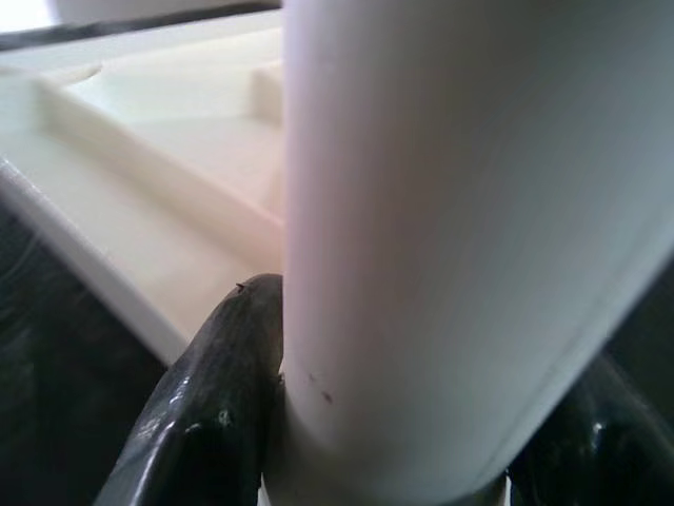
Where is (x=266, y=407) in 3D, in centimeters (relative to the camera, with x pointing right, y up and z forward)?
(-1.0, -2.4, 6.4)

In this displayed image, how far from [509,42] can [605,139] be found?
0.02 meters

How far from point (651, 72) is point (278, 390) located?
0.206ft

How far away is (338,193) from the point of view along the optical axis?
0.187 feet

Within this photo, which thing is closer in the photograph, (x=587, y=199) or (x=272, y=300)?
(x=587, y=199)

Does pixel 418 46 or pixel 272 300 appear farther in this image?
pixel 272 300

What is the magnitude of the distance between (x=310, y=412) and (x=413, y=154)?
0.04 metres

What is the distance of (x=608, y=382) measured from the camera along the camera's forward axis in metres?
0.06

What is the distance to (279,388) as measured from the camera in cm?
6.7

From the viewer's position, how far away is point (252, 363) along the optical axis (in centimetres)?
6.3

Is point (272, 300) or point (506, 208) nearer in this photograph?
point (506, 208)

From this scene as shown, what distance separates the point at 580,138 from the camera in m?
0.05

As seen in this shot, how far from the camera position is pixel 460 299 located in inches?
2.25

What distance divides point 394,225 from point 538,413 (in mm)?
34

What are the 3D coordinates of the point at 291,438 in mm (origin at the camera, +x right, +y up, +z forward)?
(-7, -29, 64)

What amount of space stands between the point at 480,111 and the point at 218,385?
0.159 ft

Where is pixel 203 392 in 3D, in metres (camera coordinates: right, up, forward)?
(-0.018, -0.020, 0.058)

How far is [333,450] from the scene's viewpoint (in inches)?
2.35

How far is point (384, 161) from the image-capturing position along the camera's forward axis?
0.05 m

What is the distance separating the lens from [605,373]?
0.06 meters
